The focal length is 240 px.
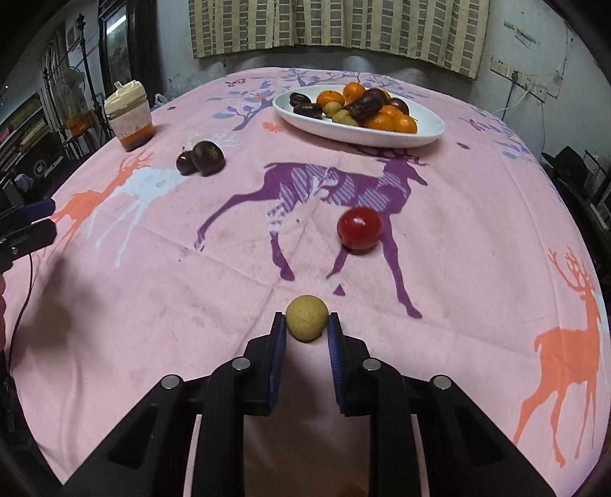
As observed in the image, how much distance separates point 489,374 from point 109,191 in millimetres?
433

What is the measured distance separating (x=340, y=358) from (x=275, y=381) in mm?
27

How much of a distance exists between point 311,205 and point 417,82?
3.523ft

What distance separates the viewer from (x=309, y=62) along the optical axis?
83.8 cm

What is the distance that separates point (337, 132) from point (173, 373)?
0.256 meters

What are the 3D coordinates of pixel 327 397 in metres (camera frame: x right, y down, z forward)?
(0.011, 0.069, 0.105)

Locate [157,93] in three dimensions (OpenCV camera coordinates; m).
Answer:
(-1.045, -1.166, 1.072)

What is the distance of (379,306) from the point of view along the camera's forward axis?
0.445 ft

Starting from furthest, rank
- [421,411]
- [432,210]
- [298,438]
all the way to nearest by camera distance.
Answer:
[432,210], [298,438], [421,411]

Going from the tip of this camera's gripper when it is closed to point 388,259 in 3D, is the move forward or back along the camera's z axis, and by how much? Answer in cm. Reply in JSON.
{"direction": "forward", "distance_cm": 2.8}

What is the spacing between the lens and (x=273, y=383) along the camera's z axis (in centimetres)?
7.4

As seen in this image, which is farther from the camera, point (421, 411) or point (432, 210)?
point (432, 210)

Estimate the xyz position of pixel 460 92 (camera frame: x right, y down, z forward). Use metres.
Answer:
(0.702, -0.770, 0.694)

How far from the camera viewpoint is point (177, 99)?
0.443 metres

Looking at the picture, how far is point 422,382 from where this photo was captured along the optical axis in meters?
0.072

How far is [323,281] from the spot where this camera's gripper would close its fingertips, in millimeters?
32

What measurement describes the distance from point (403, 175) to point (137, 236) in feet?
0.877

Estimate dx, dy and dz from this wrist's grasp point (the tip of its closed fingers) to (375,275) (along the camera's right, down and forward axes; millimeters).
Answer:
(44, -27, 21)

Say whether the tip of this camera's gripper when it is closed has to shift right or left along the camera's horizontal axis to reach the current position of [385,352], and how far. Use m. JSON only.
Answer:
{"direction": "right", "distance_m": 0.042}

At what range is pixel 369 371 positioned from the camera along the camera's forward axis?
2.93 inches

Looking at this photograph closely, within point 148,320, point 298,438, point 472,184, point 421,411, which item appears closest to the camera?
point 421,411

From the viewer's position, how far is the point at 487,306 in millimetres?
130

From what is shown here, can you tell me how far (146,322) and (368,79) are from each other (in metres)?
0.666

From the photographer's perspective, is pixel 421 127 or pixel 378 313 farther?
pixel 421 127

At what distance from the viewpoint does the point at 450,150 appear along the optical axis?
265mm

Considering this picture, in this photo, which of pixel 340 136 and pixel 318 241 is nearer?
pixel 318 241

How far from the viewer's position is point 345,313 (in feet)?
0.436
